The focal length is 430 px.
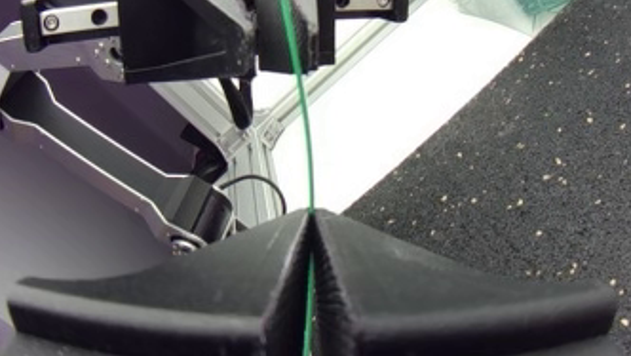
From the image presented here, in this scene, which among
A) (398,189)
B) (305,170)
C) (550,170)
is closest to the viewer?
(550,170)

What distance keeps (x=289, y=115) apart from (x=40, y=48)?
2.267 ft

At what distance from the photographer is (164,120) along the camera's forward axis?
9.032 ft

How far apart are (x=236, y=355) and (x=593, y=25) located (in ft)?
1.635

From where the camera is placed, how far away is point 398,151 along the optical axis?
0.530 meters

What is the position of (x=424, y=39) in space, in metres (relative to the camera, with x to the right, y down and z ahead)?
(0.180, -0.223, 0.663)

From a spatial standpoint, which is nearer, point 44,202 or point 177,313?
point 177,313

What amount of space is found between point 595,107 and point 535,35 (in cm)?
16.9

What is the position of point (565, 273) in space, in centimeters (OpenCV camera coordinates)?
(18.2, 7.7, 27.7)

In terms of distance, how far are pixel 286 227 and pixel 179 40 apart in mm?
83

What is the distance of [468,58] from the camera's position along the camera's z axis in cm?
54.6

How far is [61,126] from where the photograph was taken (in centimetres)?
36.4

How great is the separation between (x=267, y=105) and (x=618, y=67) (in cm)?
64.0

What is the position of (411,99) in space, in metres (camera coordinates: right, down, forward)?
(0.133, -0.106, 0.583)

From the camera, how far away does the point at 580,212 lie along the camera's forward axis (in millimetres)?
295

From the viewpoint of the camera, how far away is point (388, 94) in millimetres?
636

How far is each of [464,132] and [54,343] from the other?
459 millimetres

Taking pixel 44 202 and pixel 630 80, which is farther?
pixel 44 202

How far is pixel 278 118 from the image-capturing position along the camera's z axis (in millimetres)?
820

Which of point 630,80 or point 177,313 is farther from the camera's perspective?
point 630,80

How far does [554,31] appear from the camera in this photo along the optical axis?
430mm

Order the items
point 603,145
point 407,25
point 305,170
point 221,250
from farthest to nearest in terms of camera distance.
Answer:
point 407,25 → point 305,170 → point 603,145 → point 221,250

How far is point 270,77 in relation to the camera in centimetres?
81.2
